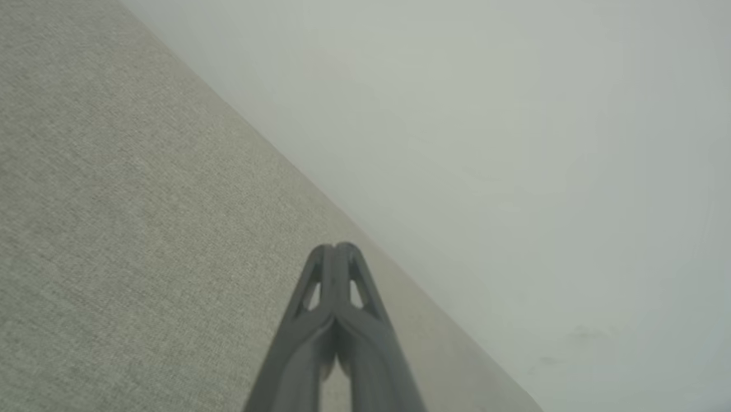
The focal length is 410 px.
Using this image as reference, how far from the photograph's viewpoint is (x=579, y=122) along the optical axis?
1.969 feet

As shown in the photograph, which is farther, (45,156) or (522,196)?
(522,196)

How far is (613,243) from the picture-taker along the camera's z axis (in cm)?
70.7

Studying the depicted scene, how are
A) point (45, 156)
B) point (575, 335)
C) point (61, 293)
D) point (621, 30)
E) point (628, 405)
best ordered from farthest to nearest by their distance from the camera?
point (628, 405), point (575, 335), point (621, 30), point (45, 156), point (61, 293)

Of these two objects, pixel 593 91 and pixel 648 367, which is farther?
pixel 648 367

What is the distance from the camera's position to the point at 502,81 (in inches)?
22.57

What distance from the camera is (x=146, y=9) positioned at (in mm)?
534

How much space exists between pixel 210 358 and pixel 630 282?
0.80 meters

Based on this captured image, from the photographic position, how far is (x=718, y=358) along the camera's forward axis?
0.84 meters

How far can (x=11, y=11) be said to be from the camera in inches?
9.56

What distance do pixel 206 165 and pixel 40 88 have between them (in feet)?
0.35

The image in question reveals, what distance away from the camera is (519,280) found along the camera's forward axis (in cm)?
75.3

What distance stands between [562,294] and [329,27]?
628 mm

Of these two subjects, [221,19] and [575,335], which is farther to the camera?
[575,335]

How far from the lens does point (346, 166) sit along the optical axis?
0.64 m

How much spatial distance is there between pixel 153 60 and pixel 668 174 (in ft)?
2.38

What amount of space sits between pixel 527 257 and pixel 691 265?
308 millimetres

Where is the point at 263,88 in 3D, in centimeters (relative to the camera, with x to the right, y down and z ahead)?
(-14.6, -16.9, 58.3)

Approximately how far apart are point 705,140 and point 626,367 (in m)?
0.53

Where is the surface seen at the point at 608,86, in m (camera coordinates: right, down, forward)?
(0.341, -0.167, 0.575)

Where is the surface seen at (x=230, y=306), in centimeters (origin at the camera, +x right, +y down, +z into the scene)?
(-7.9, 5.8, 23.2)

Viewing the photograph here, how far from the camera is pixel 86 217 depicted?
0.640 ft

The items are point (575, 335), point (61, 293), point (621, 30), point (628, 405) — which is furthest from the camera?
point (628, 405)
